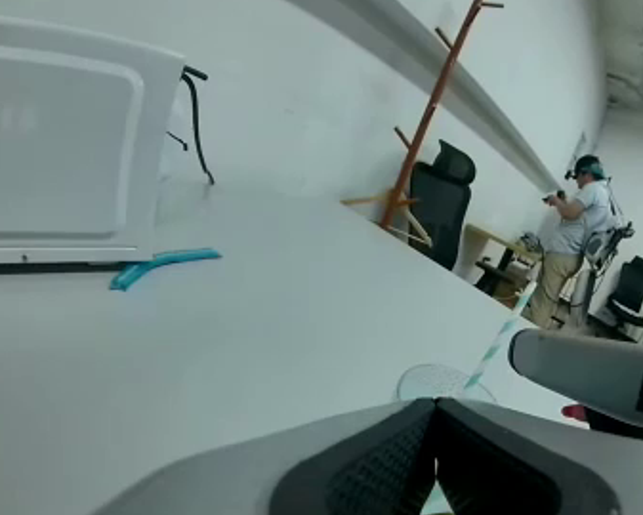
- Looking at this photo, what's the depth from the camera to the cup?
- around 184 mm
